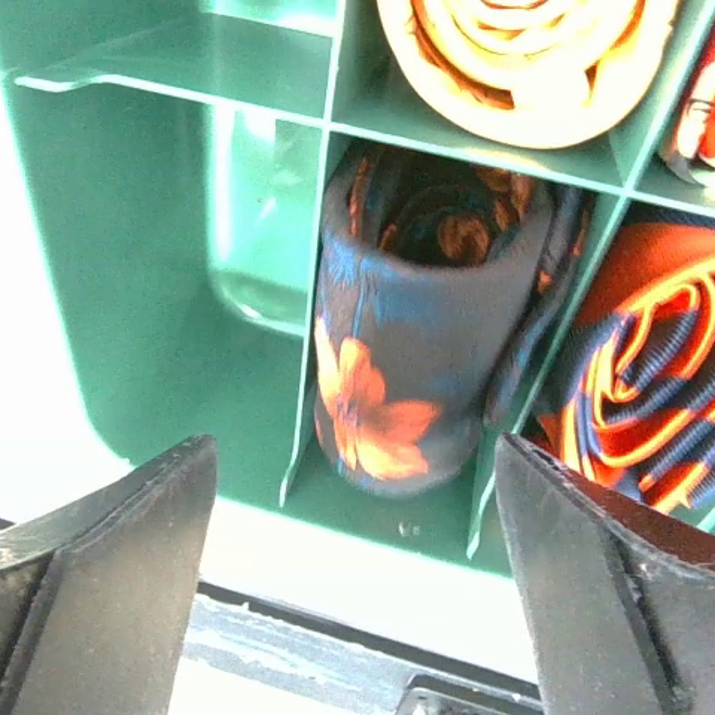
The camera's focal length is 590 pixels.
**Question:** Lateral shift needed to align the end effector with the green tray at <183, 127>?
**Answer:** 5.2 centimetres to the left, more or less.

**Question:** How far off is the green tray from whoever took this picture?
**Answer:** Roughly 17.7 centimetres.

**Question:** Would you say the fabric at <528, 73> is less than 6.2 centimetres from the gripper's fingertips?
**Answer:** No

